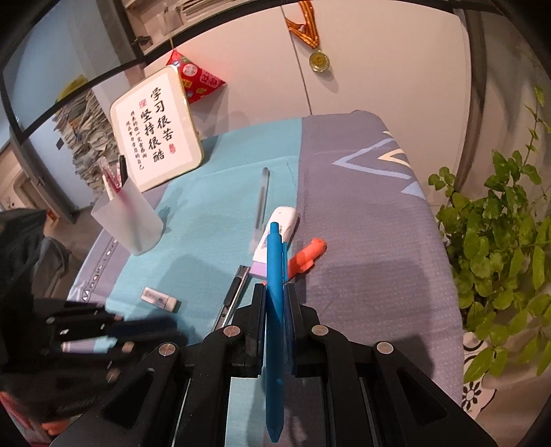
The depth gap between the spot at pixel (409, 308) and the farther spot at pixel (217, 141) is 32cm.
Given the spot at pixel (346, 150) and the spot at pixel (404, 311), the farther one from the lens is the spot at pixel (346, 150).
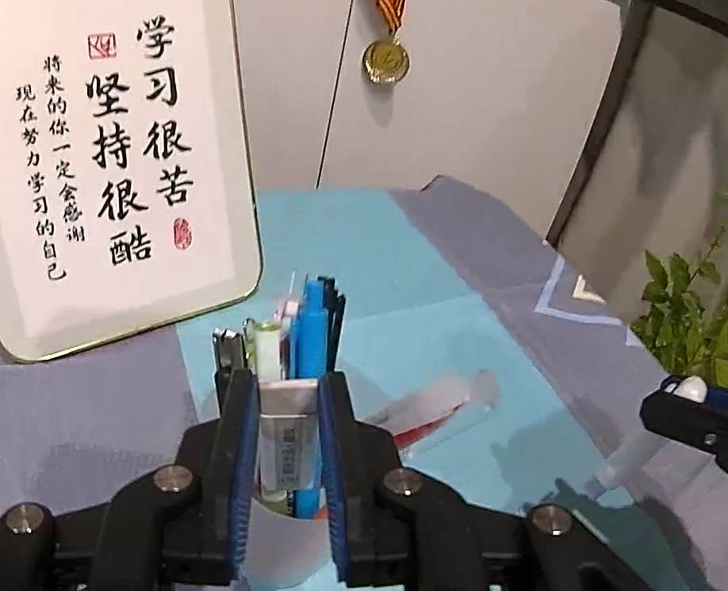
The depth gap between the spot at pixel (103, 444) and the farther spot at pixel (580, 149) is 65cm.
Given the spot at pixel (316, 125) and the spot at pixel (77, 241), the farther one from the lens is the spot at pixel (316, 125).
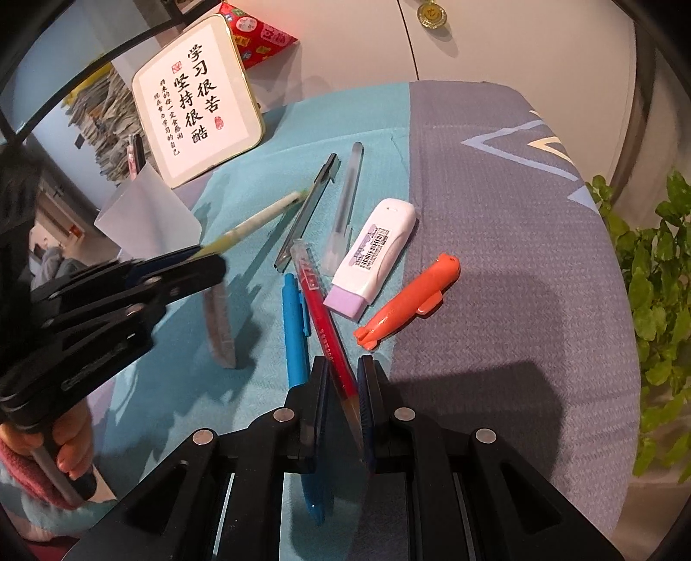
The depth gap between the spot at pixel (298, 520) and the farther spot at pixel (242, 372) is 5cm.
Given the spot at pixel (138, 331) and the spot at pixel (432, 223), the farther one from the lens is the spot at pixel (432, 223).
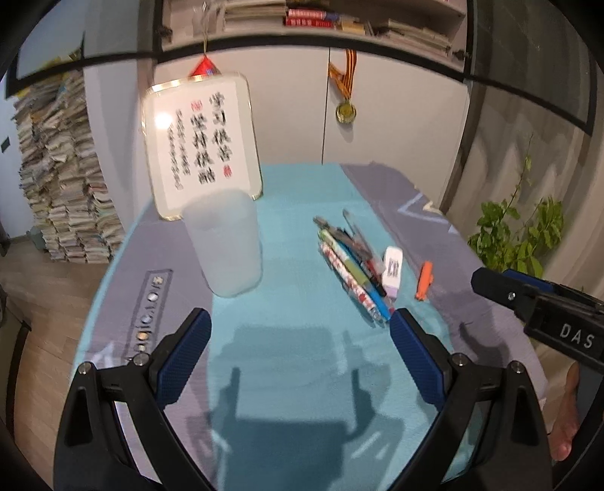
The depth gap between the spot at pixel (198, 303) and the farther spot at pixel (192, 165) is 10cm.
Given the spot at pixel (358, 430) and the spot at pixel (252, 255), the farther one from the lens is the spot at pixel (252, 255).
